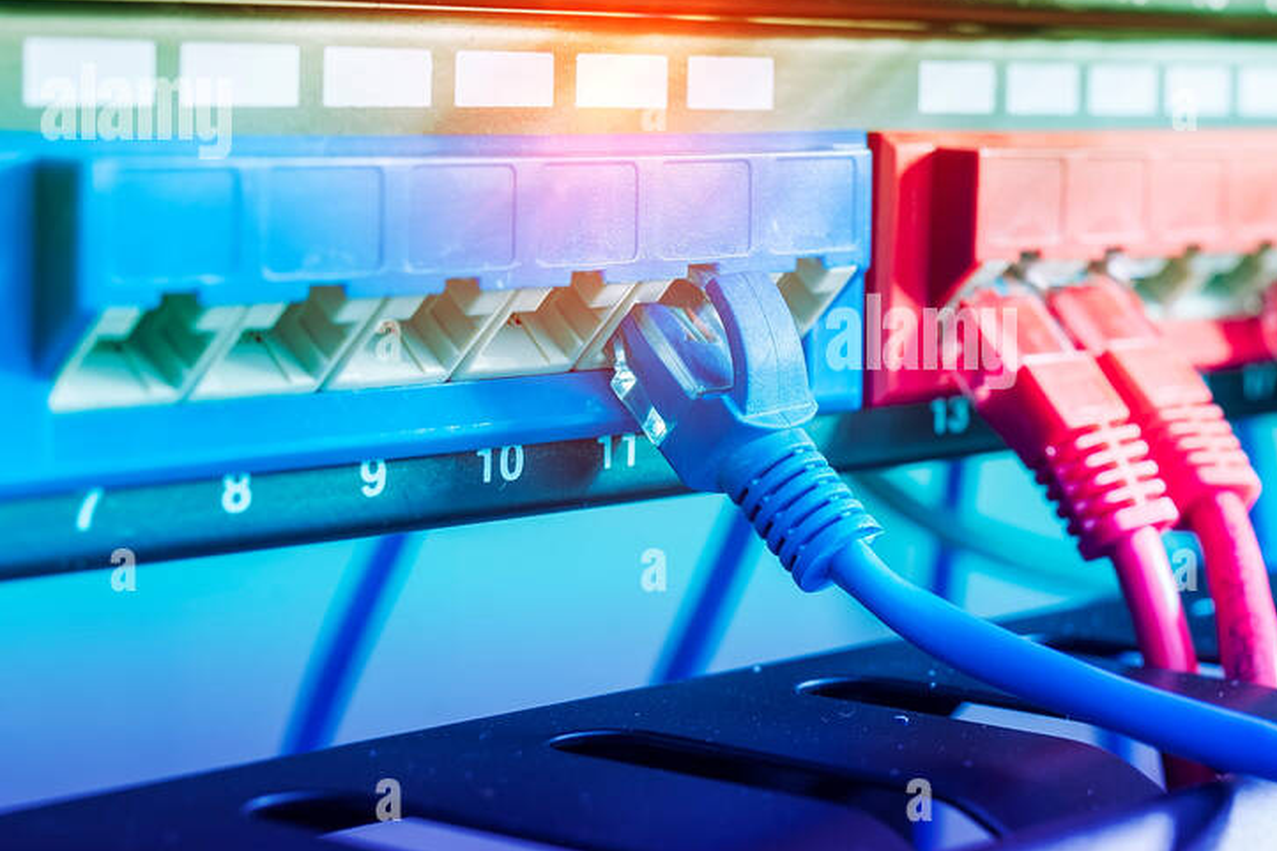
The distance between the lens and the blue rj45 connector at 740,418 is 12.4 inches.
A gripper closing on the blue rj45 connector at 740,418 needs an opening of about 0.6 inches.
